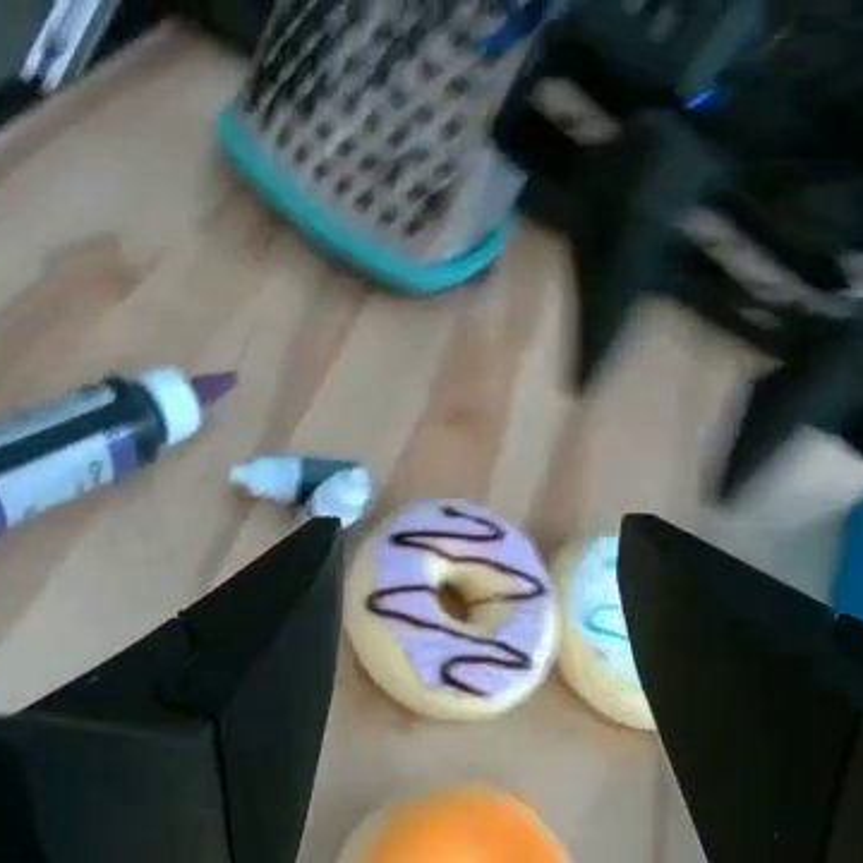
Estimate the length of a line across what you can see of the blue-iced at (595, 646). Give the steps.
True size ≈ 6.7 cm
Endpoints: (575, 546), (610, 720)
Apparent size = √((610 − 575)² + (720 − 546)²) = 177 px
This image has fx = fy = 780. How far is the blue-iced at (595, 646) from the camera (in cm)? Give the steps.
Distance = focal length × true size / apparent size = 780 × 6.7 / 177 = 29.5 cm
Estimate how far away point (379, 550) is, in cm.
27.5
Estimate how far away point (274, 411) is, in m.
0.327
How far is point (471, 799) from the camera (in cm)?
23.7
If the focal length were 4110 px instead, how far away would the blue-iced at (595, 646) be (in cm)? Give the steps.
Distance = focal length × true size / apparent size = 4110 × 6.7 / 177 = 155.6 cm
